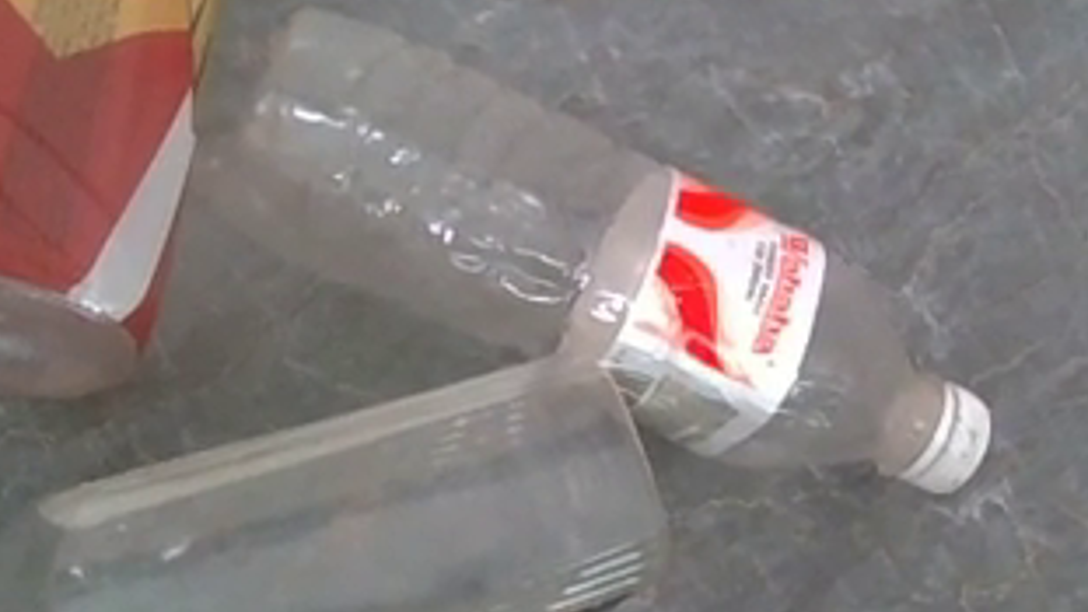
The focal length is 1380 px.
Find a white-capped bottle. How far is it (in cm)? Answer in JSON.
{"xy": [379, 162], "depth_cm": 33.3}
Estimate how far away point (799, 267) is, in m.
0.369
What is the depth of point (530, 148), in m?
0.348
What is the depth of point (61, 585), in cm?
26.5
